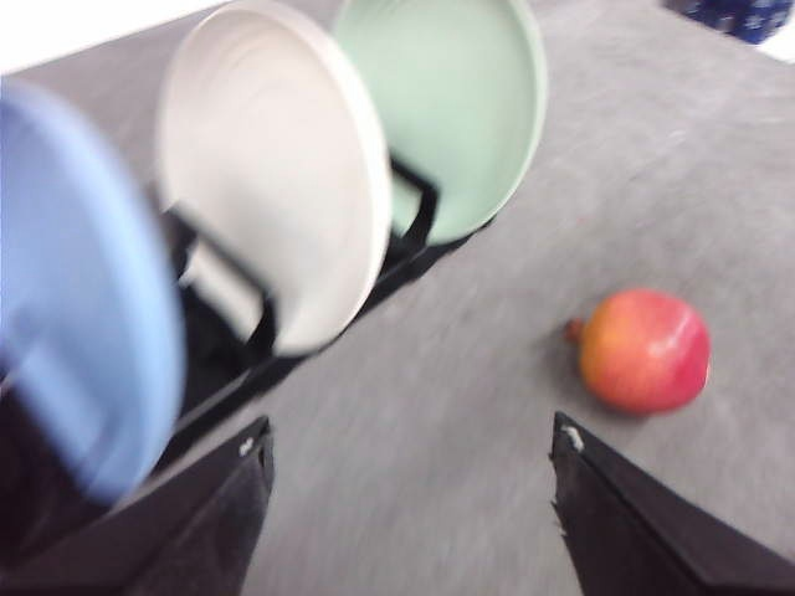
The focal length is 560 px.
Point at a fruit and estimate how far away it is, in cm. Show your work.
Location: (644, 340)
Edge pixels: (623, 292), (664, 409)
Apparent span = sqrt((664 - 623)^2 + (409 - 292)^2) = 124 px
Physical span: about 7.8 cm
Distance from the camera = focal length * physical span / apparent span = 560 * 7.8 / 124 = 35.2 cm
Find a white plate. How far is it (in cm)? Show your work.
Location: (275, 158)
Edge pixels: (187, 37), (371, 286)
Apparent span = sqrt((371 - 187)^2 + (286 - 37)^2) = 310 px
Physical span: about 19.8 cm
Distance from the camera = focal length * physical span / apparent span = 560 * 19.8 / 310 = 35.8 cm
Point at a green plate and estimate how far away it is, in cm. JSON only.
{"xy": [454, 68], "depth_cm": 42.7}
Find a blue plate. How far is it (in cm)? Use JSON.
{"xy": [92, 348], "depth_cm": 31.7}
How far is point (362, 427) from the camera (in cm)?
36.6
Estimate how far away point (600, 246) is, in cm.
49.7
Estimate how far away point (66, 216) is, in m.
0.294
